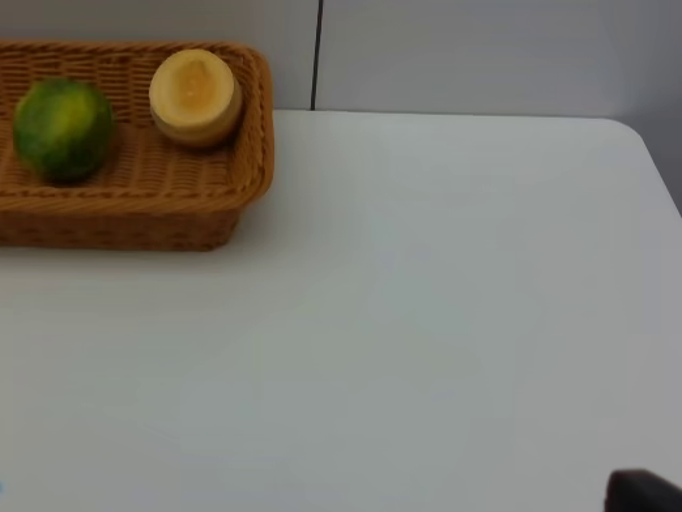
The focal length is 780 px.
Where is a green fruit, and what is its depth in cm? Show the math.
Position in the image: (64, 127)
Opposite edges: (13, 130), (114, 130)
Size in the image = 114 - 13 = 101 px
True size ≈ 6.9 cm
Depth = focal length * true size / size in the image = 780 * 6.9 / 101 = 53.3 cm
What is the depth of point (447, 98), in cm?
64.1
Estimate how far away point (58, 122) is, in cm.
53.5
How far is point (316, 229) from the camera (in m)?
0.55
